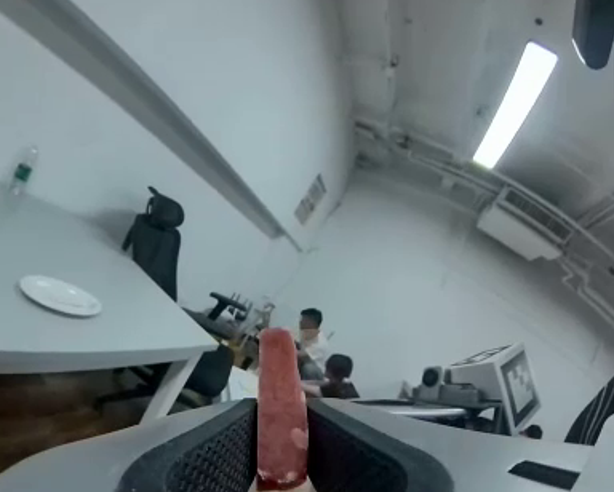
The camera is separated from the meat at pixel [280, 401] by 0.3 ft.
The camera is separated from the surface at [488, 267] by 9.0 ft.
The camera is separated from the surface at [355, 179] by 11.5 ft.
The camera is separated from the surface at [263, 317] by 8.5 ft.
The camera is separated from the surface at [283, 302] by 10.1 ft.
The camera is separated from the surface at [322, 337] by 7.9 ft.
